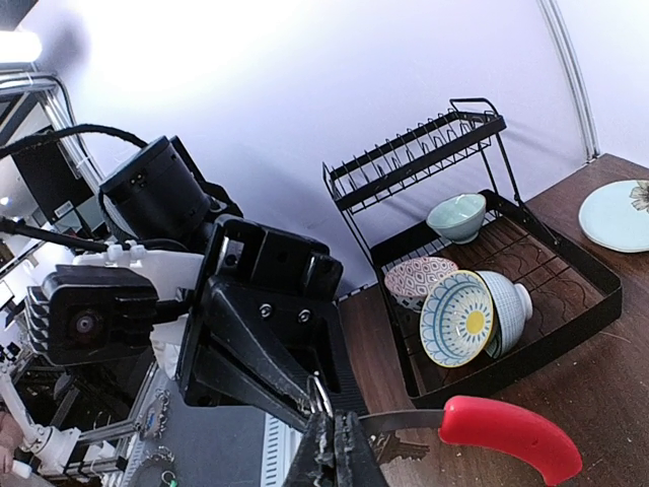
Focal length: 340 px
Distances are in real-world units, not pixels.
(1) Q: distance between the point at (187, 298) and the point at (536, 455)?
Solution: Roughly 174 millimetres.
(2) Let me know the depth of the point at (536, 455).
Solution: That's 99 millimetres.
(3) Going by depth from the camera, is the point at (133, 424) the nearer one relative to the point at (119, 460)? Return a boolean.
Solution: False
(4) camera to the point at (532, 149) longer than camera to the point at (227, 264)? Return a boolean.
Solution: True
